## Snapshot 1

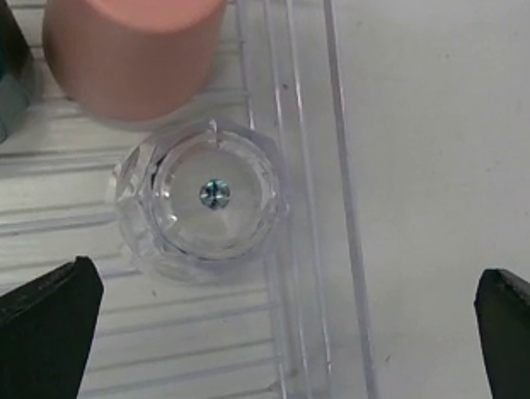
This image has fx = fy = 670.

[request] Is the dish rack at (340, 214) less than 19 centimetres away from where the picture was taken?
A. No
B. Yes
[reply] A
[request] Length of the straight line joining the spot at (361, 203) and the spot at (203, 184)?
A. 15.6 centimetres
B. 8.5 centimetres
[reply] A
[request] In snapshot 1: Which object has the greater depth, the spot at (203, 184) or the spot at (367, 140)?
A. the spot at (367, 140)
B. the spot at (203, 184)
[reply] A
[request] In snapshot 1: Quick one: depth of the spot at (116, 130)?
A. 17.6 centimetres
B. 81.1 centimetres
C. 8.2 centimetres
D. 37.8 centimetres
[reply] D
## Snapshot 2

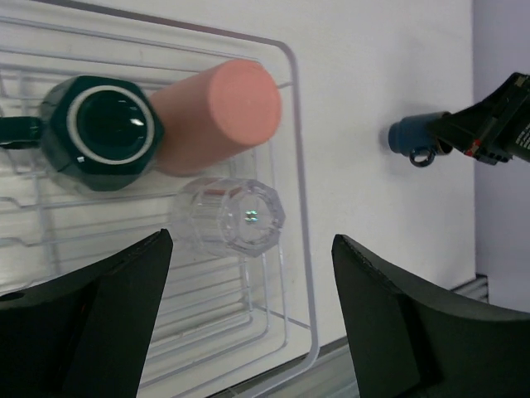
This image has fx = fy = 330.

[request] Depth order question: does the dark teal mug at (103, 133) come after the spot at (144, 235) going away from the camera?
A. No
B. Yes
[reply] A
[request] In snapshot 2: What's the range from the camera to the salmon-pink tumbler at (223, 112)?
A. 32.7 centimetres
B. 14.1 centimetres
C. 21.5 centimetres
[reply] C
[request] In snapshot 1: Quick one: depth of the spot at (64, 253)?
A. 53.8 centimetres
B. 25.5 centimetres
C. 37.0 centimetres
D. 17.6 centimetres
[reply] C
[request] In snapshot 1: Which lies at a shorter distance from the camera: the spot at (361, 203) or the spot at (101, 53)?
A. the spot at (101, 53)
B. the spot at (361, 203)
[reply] A
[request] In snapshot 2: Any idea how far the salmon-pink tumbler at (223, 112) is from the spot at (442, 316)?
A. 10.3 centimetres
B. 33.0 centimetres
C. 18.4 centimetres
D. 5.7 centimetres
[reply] C
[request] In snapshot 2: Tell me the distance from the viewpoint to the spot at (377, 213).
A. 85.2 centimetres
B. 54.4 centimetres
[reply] B
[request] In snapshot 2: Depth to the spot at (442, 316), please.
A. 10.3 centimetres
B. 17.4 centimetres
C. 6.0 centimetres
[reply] C
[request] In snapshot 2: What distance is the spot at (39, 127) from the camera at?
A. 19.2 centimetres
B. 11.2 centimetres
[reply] A
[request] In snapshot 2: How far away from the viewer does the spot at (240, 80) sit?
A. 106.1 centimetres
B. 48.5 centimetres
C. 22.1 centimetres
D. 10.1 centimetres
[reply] C
